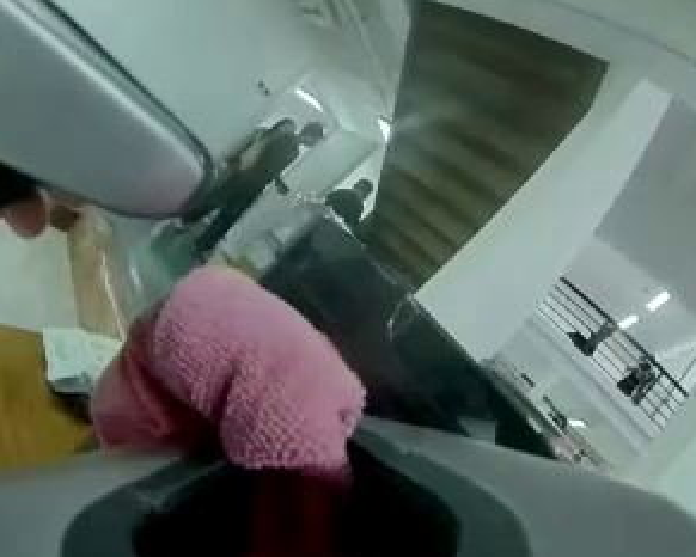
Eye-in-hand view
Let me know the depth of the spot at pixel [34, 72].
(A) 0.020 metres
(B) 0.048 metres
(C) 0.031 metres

B

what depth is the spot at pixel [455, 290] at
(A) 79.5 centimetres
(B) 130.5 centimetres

B

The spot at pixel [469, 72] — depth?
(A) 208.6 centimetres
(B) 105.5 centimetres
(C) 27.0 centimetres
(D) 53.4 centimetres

A

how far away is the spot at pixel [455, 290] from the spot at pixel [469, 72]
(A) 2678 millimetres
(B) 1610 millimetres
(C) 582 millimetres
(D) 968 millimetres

B

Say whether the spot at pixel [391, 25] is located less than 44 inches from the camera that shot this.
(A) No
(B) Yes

A

